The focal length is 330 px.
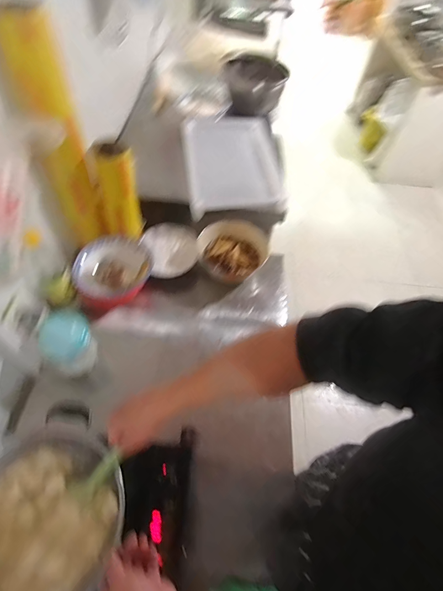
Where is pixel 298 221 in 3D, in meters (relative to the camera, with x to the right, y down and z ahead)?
(0.512, -0.497, 2.198)

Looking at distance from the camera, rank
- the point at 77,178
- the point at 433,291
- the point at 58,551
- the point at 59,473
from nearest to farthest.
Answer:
the point at 58,551
the point at 59,473
the point at 77,178
the point at 433,291

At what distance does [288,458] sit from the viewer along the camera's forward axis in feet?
2.210

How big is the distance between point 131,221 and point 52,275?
244mm

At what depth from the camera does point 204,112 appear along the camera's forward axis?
1215mm

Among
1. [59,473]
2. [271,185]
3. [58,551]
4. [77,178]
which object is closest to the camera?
[58,551]

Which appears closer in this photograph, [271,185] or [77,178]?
[77,178]

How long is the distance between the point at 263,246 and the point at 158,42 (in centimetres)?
113.6

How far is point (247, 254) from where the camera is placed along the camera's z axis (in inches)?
39.09

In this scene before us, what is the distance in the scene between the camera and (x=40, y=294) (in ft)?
2.427

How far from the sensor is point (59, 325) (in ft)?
2.149

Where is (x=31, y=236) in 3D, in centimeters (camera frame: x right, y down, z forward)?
(-36.9, -11.4, 63.6)

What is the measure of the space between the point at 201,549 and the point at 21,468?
1.116 ft

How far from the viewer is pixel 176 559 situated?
1.845 feet

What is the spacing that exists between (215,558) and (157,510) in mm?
132

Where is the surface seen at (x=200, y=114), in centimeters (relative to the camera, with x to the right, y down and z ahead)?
(-7.4, -64.8, 117.2)

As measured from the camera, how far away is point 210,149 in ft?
3.714

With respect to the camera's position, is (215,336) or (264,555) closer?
(264,555)

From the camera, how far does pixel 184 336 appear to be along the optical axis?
0.883 metres

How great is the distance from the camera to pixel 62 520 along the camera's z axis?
507 mm

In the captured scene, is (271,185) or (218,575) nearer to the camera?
(218,575)

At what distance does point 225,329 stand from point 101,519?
19.17 inches

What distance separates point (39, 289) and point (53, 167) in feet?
0.904
